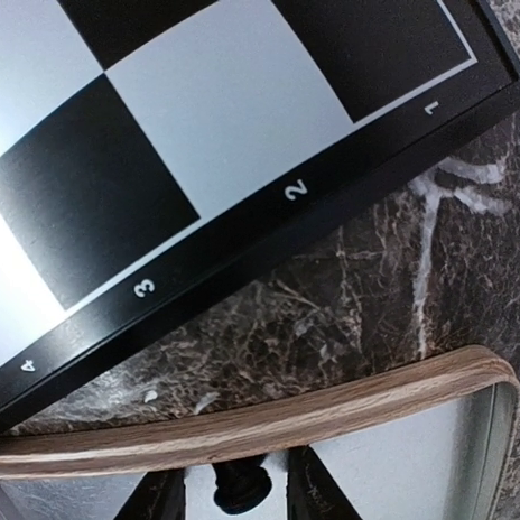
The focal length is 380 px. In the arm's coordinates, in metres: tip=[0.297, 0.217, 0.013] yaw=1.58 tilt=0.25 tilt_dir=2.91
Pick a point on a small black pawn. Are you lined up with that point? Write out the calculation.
Small black pawn: at (243, 484)
Where the gripper would land: (236, 464)
Gap right in the picture ~ 0.001 m
Gap up in the picture ~ 0.000 m
Picture right, in the arm's axes = (cos(yaw), sin(yaw)) = (cos(1.58), sin(1.58)) = (-0.009, 1.000)
Picture up, in the arm's axes = (-sin(yaw), cos(yaw)) = (-1.000, -0.009)
Move = gap right * picture right + gap up * picture up = 0.001 * (-0.009, 1.000) + 0.000 * (-1.000, -0.009) = (0.000, 0.001) m
Goal = tip + move = (0.297, 0.217) + (0.000, 0.001) = (0.297, 0.218) m
Length of the move = sqrt(0.000**2 + 0.001**2) = 0.001 m
Lined up (within 0.02 m)? 0.001 < 0.02, so yes
